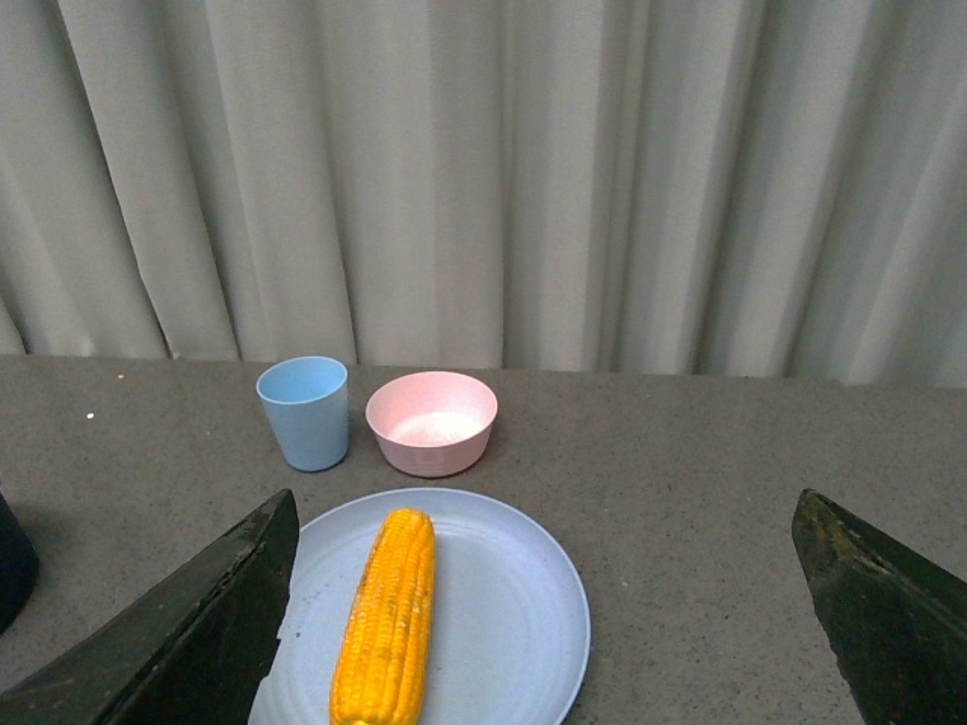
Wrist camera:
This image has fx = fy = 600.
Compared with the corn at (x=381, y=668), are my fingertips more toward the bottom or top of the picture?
top

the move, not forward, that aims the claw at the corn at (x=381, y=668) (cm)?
6.3 left and 22.7 down

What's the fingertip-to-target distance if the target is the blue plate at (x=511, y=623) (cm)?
32.6

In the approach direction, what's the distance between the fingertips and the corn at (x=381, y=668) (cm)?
12.0

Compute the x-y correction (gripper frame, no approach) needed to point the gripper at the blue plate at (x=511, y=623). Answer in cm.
0.9 right and 27.1 down

